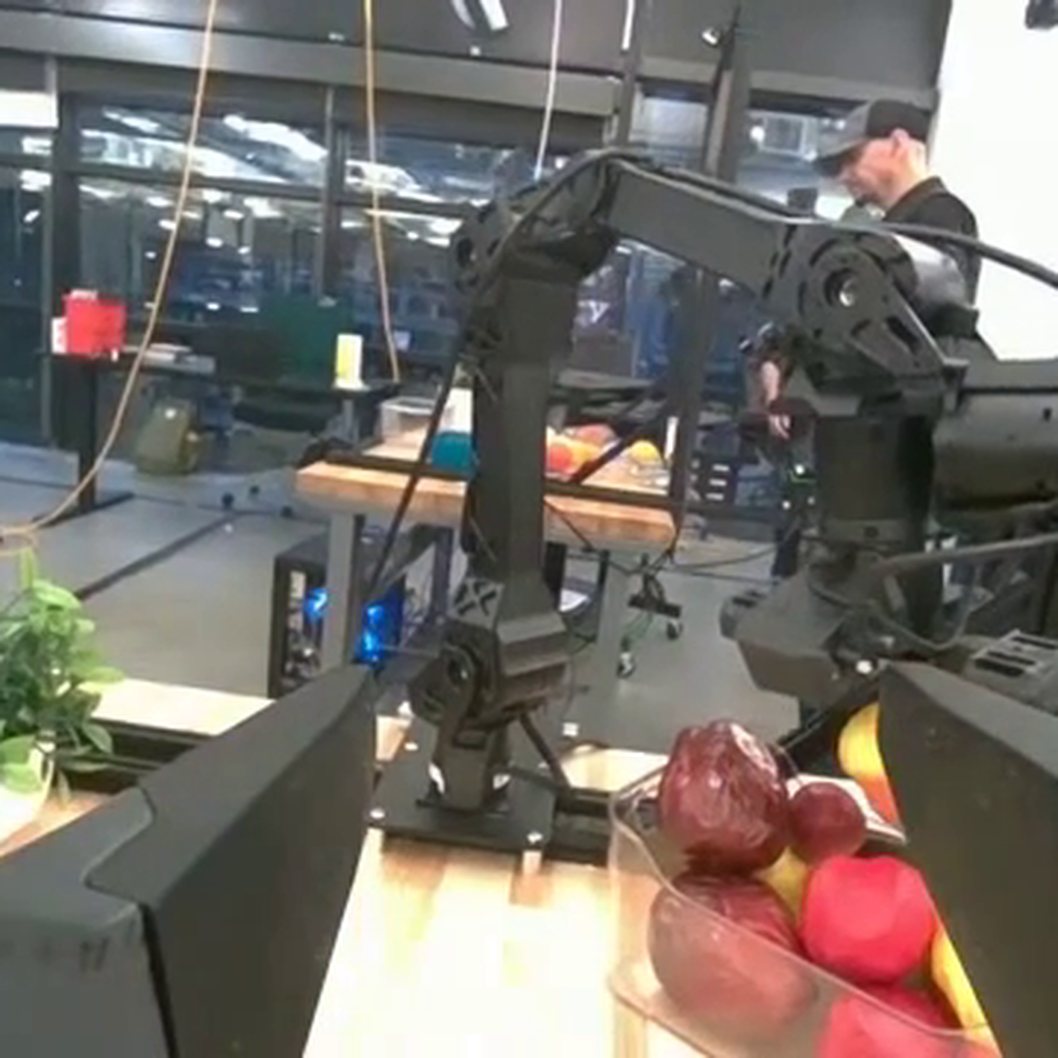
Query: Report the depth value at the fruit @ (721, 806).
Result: 0.523 meters
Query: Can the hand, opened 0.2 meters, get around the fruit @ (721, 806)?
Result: yes
